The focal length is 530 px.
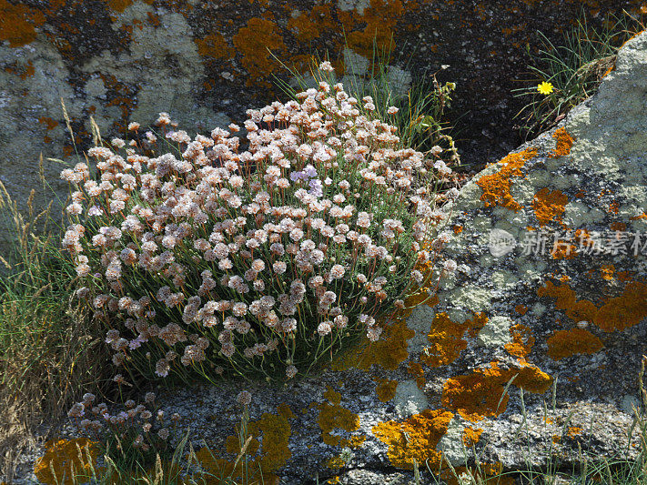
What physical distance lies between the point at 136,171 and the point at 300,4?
1965 mm

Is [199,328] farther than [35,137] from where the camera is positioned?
No

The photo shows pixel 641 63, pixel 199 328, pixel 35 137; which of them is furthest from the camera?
pixel 35 137

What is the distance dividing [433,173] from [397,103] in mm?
869

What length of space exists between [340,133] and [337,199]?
1.12 meters

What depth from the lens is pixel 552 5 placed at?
4.36 m

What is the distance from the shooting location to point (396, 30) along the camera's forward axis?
4445 millimetres

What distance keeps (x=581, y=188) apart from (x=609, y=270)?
548mm

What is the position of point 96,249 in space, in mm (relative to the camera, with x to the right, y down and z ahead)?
(-1440, 46, 3345)

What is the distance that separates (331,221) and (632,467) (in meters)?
2.13

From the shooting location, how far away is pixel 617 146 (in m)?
3.37

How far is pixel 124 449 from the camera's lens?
3019 millimetres

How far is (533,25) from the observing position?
4.39 metres

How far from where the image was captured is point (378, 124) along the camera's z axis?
3672 mm

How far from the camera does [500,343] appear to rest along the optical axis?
311 centimetres

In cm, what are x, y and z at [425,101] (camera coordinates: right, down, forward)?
(88, -122, 455)

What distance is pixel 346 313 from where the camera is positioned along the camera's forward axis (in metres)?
3.06

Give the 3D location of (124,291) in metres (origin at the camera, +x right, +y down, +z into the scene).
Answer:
(-1.24, 0.31, 3.29)

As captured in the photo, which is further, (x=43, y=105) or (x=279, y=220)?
(x=43, y=105)

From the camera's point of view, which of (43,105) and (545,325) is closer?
(545,325)

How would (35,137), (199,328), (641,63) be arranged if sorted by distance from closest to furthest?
(199,328) → (641,63) → (35,137)

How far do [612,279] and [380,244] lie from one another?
1392 millimetres

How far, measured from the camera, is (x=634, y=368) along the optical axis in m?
3.03
